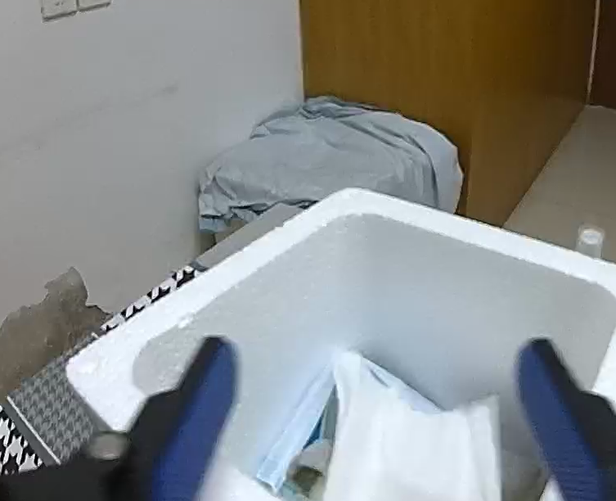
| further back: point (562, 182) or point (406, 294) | point (562, 182) |
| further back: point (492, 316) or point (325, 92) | point (325, 92) |
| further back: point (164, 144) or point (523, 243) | point (164, 144) |
